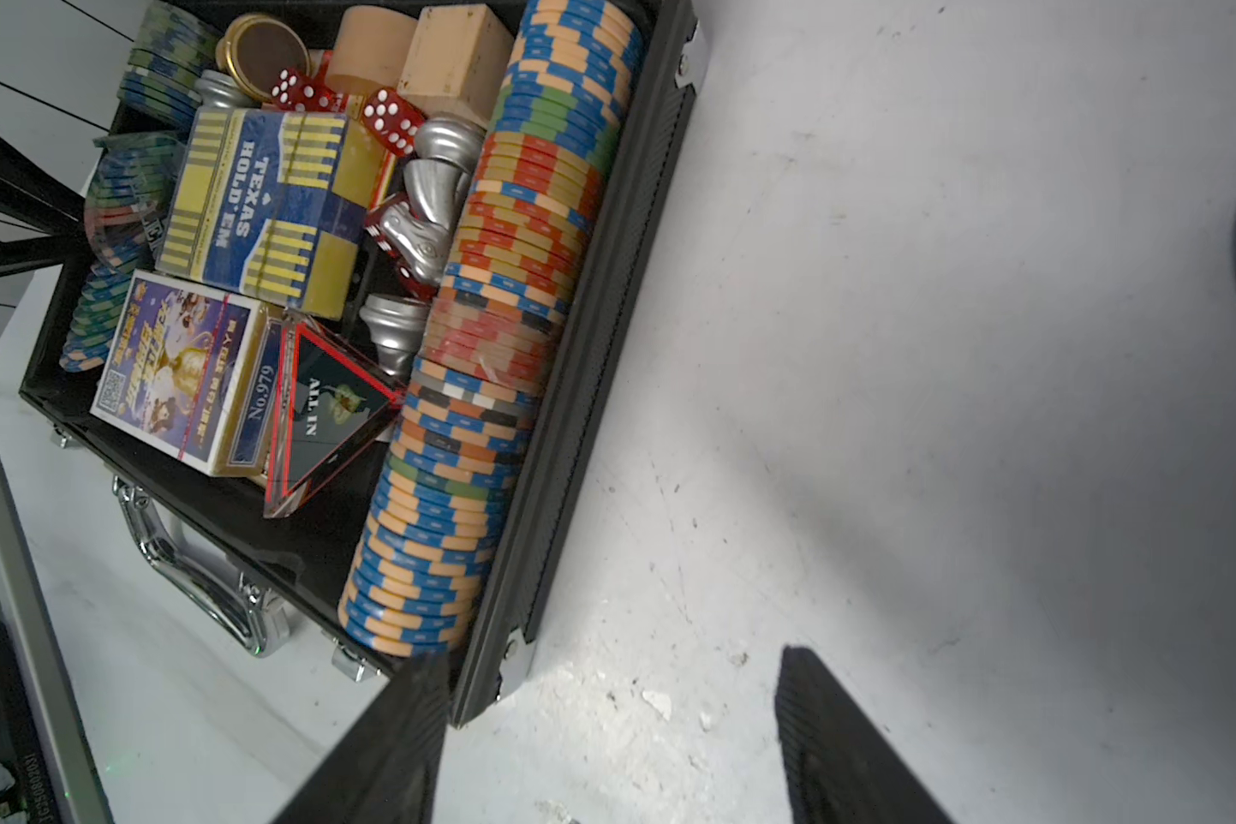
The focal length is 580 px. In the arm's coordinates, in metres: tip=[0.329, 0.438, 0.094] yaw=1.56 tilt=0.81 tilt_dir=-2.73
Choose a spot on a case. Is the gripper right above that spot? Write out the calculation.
Case: pixel (606, 307)
Where the gripper would land: (723, 625)
Error right in the image ≈ -0.025 m
Error up in the image ≈ 0.082 m
Image right, in the arm's axes = (cos(yaw), sin(yaw)) = (cos(1.56), sin(1.56)) = (0.011, 1.000)
Image up, in the arm's axes = (-sin(yaw), cos(yaw)) = (-1.000, 0.011)
Move = error right · image right + error up · image up = -0.025 · (0.011, 1.000) + 0.082 · (-1.000, 0.011) = (-0.082, -0.024) m
New position = tip + move = (0.329, 0.438) + (-0.082, -0.024) = (0.247, 0.414) m
Distance to move = √((-0.082)² + (-0.024)²) = 0.085 m
Lined up (within 0.02 m)? 0.085 ≥ 0.02, so no
